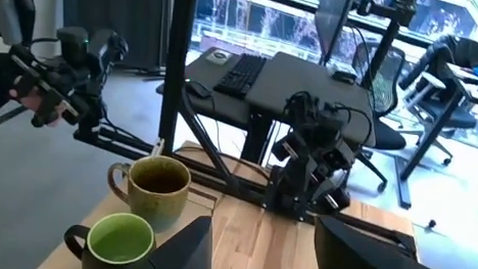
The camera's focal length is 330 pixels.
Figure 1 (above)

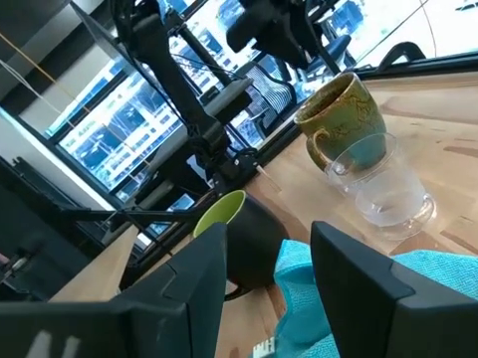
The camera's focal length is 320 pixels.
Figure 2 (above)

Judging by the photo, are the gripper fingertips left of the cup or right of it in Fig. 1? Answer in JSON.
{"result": "right"}
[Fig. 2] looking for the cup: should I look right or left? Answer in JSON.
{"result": "right"}
